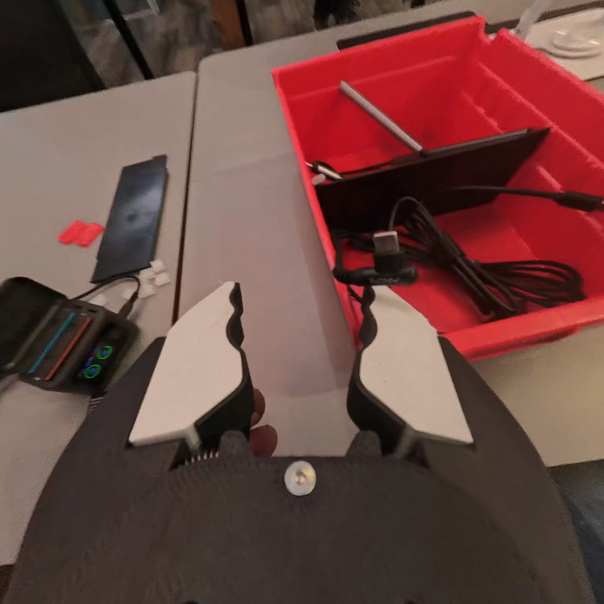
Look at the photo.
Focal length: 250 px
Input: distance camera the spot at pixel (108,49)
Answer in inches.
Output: 96.7 inches
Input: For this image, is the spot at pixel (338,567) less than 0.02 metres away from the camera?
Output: no
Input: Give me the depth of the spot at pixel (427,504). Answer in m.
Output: 0.045 metres
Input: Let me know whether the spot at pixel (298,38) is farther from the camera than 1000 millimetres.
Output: no
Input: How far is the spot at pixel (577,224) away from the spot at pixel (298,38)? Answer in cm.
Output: 60.5 centimetres
